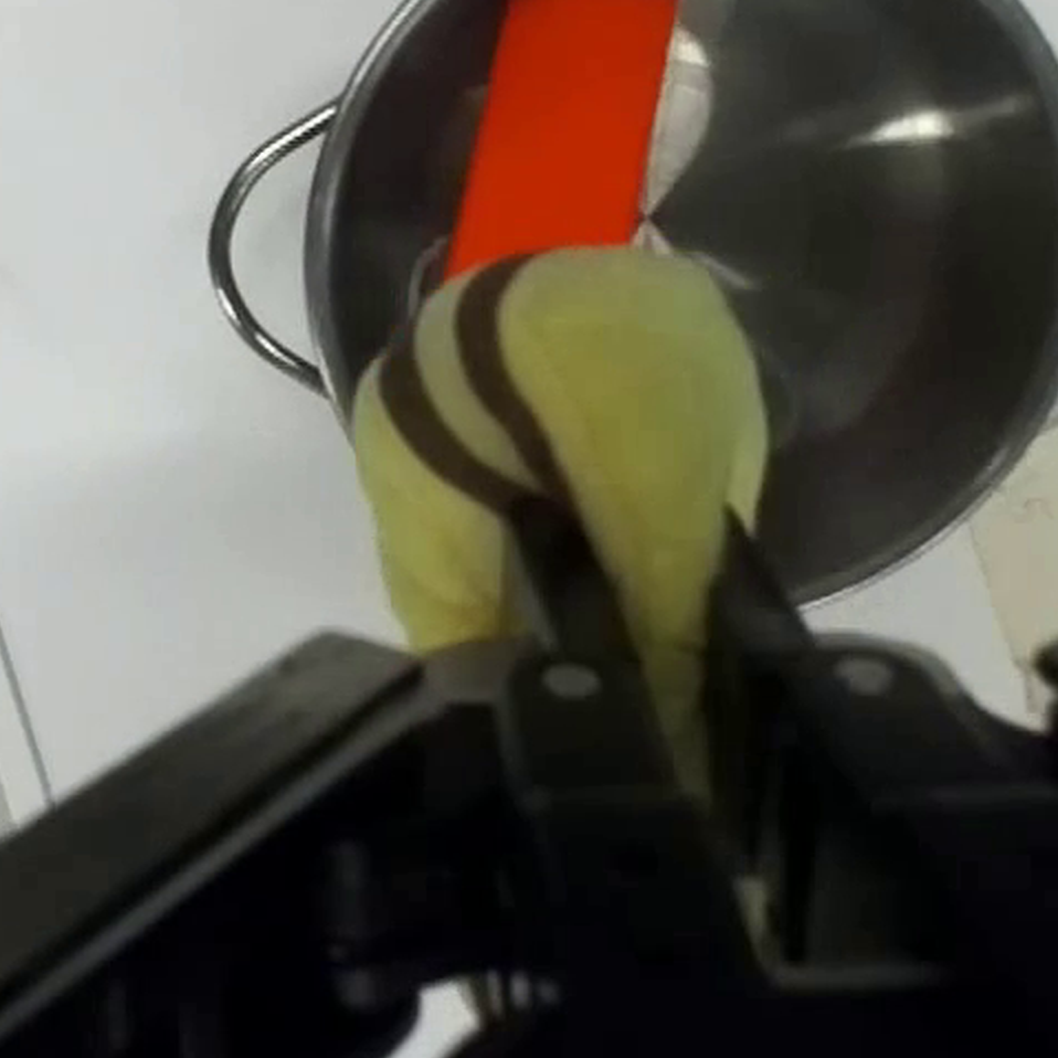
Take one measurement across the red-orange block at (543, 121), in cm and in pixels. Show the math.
True size: about 2.9 cm
Endpoints: (481, 107), (649, 146)
Size in pixels = sqrt((649 - 481)^2 + (146 - 107)^2) = 172 px
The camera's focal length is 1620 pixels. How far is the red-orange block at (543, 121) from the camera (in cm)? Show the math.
Distance from the camera = focal length * true size / size in pixels = 1620 * 2.9 / 172 = 27.3 cm
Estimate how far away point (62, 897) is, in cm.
10.1
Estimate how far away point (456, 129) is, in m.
0.291
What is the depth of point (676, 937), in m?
0.091
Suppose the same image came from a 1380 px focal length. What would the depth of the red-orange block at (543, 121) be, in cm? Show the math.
Distance from the camera = focal length * true size / size in pixels = 1380 * 2.9 / 172 = 23.3 cm
